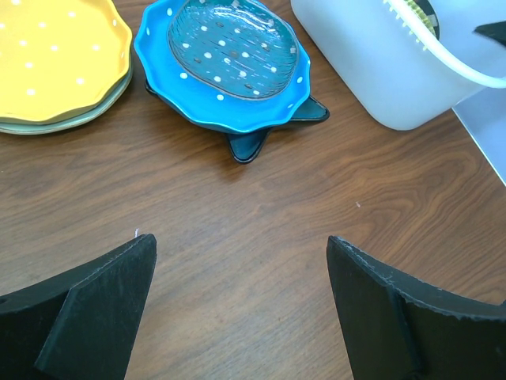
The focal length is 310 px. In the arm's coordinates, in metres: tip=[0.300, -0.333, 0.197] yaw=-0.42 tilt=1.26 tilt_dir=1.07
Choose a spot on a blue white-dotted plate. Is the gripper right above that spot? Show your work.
Blue white-dotted plate: at (254, 87)
Going straight down, the gripper lands at: (201, 285)
Error right in the picture ≈ 0.038 m
Error up in the picture ≈ 0.211 m
Picture right, in the arm's axes = (cos(yaw), sin(yaw)) = (cos(-0.42), sin(-0.42)) = (0.913, -0.408)
Picture up, in the arm's axes = (-sin(yaw), cos(yaw)) = (0.408, 0.913)
Move = error right * picture right + error up * picture up = 0.038 * (0.913, -0.408) + 0.211 * (0.408, 0.913) = (0.121, 0.177) m
Target = tip + move = (0.300, -0.333) + (0.121, 0.177) = (0.421, -0.156) m
Distance to move = sqrt(0.121^2 + 0.177^2) = 0.214 m
Lined up (within 0.02 m)? 0.214 >= 0.02, so no
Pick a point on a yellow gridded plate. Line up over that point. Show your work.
Yellow gridded plate: at (66, 47)
Going straight down, the gripper lands at: (201, 285)
Error right in the picture ≈ -0.166 m
Error up in the picture ≈ 0.236 m
Picture right, in the arm's axes = (cos(yaw), sin(yaw)) = (cos(-0.42), sin(-0.42)) = (0.913, -0.408)
Picture up, in the arm's axes = (-sin(yaw), cos(yaw)) = (0.408, 0.913)
Move = error right * picture right + error up * picture up = -0.166 * (0.913, -0.408) + 0.236 * (0.408, 0.913) = (-0.055, 0.283) m
Target = tip + move = (0.300, -0.333) + (-0.055, 0.283) = (0.245, -0.050) m
Distance to move = sqrt((-0.055)^2 + 0.283^2) = 0.288 m
Lined up before the move (within 0.02 m)? 0.288 >= 0.02, so no
